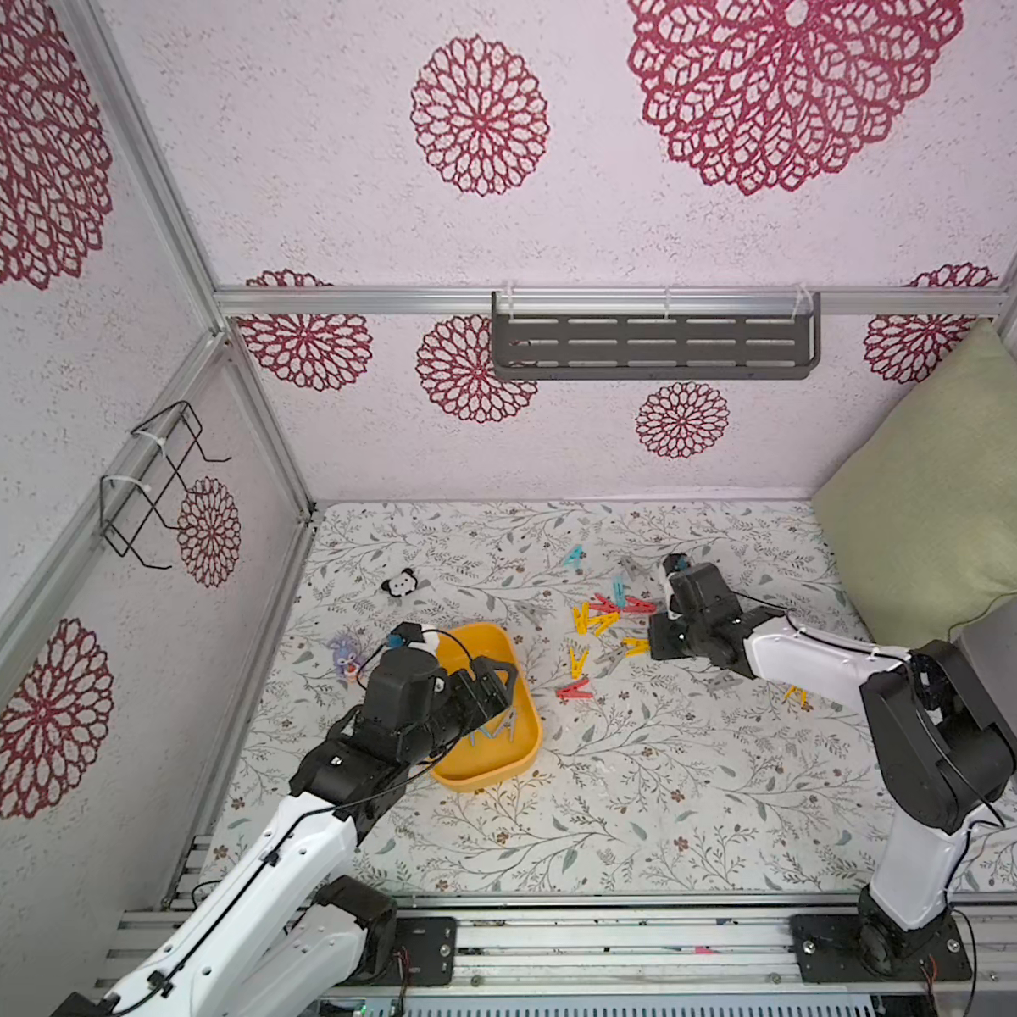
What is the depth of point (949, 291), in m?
0.967
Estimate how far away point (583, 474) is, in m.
1.240
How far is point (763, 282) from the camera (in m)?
0.956
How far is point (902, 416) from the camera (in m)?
1.057
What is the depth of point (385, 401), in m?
1.107
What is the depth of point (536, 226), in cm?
88.4
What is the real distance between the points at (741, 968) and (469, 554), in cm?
75.3
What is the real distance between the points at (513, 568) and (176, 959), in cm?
77.4
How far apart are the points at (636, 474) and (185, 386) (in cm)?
76.0
